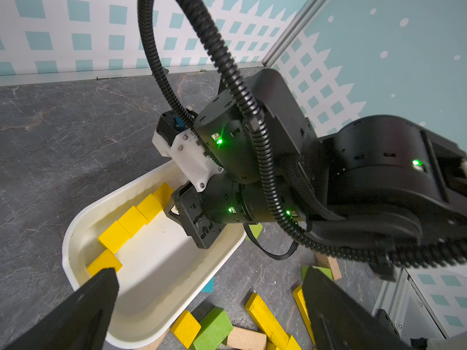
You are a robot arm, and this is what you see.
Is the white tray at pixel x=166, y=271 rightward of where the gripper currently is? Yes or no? no
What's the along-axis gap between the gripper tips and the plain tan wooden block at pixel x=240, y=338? 97 mm
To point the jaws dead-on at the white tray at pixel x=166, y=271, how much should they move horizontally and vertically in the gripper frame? left: 65 mm, then down: 178 mm
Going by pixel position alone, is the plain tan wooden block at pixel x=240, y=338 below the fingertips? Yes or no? yes
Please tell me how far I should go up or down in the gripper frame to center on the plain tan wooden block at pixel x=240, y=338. down: 266 mm
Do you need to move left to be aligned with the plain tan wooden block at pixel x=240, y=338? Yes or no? no
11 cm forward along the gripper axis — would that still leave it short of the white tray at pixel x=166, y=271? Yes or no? yes
